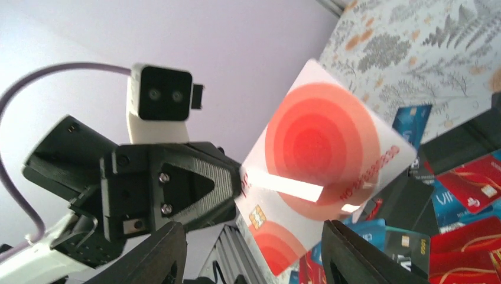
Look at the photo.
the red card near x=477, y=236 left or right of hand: right
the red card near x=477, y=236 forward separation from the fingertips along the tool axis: 12.1cm
